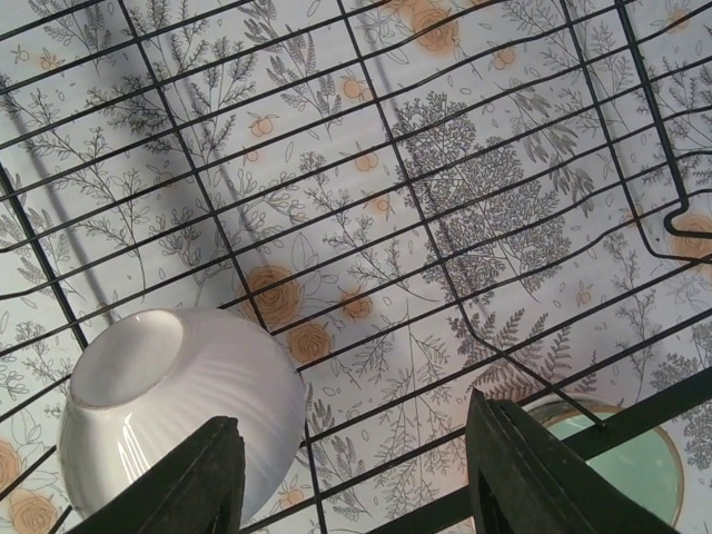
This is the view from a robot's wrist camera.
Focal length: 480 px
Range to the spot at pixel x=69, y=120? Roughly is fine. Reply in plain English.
0.28 metres, roughly.
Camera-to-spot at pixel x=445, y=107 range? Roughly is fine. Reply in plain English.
Estimated at 0.32 metres.
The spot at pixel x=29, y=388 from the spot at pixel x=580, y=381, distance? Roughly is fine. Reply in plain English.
roughly 0.36 metres
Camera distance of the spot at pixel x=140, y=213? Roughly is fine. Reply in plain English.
I'd estimate 0.29 metres.
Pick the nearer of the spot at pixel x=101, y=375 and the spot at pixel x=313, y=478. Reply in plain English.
Closer: the spot at pixel x=101, y=375
